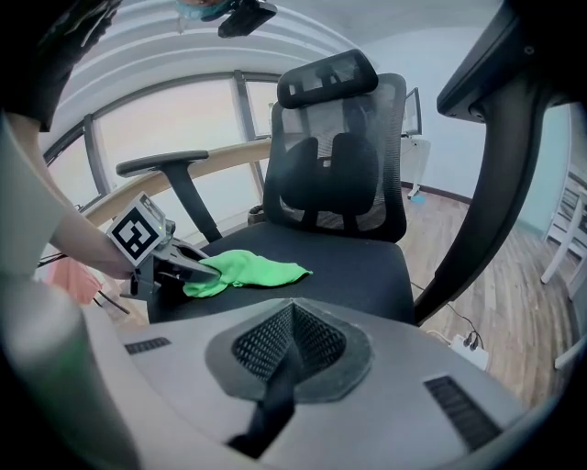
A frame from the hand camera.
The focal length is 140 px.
the depth at pixel 393,293?
Answer:
Approx. 6.4 inches
the depth at pixel 286,106?
Answer:
Approx. 16.1 inches
the depth at pixel 336,237?
Answer:
Approx. 14.1 inches
the depth at pixel 345,190?
Answer:
Approx. 14.3 inches
the depth at pixel 264,225?
Answer:
Approx. 19.1 inches
